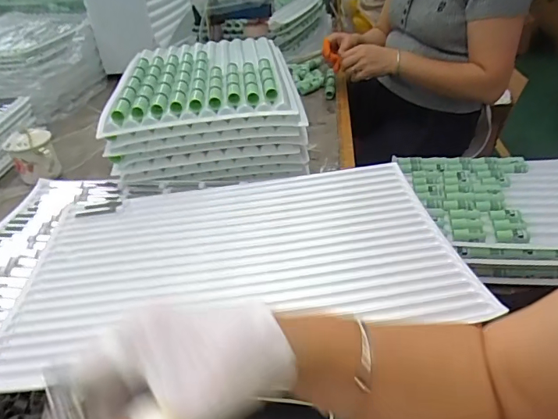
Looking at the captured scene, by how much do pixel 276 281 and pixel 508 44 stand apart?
32.27 inches

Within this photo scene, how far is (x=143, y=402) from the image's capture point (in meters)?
0.20

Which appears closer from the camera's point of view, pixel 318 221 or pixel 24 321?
pixel 24 321

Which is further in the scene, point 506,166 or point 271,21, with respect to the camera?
point 271,21

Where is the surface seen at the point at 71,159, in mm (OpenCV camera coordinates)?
(-458, -111, 978)

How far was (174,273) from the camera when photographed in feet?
1.69

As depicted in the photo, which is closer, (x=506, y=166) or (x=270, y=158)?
(x=270, y=158)

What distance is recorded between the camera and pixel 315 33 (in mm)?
1589

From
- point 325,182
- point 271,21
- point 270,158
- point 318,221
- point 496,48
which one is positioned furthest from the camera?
point 271,21

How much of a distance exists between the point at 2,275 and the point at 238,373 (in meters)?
0.46

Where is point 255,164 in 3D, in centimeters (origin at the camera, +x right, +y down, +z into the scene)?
(-3.8, -7.4, 72.4)

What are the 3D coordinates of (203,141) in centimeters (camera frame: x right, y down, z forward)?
(-11.8, -10.5, 68.4)

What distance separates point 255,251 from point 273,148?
22.3 cm

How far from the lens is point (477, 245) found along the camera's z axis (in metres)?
0.80

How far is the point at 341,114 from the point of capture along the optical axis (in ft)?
3.28

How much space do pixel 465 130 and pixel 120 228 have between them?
963 mm

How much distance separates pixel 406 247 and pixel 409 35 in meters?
0.79

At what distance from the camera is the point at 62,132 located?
3.592ft

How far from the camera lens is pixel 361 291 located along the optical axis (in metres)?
0.46

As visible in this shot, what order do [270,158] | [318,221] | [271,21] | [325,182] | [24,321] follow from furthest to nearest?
[271,21], [270,158], [325,182], [318,221], [24,321]

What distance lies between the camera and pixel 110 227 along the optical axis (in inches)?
23.74

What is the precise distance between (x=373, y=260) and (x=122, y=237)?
12.75 inches

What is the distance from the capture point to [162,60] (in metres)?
0.87
